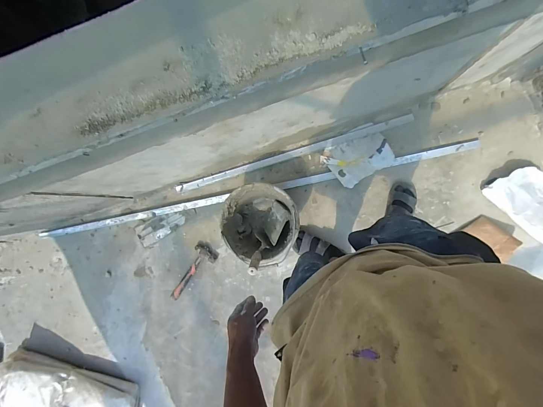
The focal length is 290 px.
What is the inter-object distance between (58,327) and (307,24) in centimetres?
156.4

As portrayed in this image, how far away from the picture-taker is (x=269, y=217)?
1.177 metres

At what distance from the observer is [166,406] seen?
4.171 ft

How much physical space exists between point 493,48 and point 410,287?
0.900 metres

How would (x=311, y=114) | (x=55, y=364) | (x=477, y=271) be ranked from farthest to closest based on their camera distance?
(x=55, y=364)
(x=311, y=114)
(x=477, y=271)

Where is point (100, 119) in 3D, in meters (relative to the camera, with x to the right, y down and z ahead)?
(-0.299, -0.147, 0.507)

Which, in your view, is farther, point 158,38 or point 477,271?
point 158,38

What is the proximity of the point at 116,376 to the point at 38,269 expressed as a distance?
2.013 feet

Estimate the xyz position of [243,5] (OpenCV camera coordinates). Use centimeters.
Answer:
(-4.7, -33.5, 49.0)

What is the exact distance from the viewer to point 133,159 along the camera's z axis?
792mm

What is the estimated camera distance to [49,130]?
0.517 metres

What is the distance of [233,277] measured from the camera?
4.095 ft

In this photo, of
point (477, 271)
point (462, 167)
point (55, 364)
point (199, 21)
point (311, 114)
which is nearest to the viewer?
point (477, 271)

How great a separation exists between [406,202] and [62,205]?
128.4 centimetres

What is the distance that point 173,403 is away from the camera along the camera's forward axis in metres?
1.268

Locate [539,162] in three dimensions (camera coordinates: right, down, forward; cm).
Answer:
(102.0, -15.5, 110.5)

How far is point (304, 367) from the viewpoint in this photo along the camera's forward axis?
0.297 metres

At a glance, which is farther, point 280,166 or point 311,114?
point 280,166

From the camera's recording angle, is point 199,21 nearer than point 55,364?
Yes

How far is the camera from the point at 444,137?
1.157m

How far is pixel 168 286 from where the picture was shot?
50.44 inches

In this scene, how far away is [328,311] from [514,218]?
43.66 inches

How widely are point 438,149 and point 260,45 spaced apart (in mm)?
939
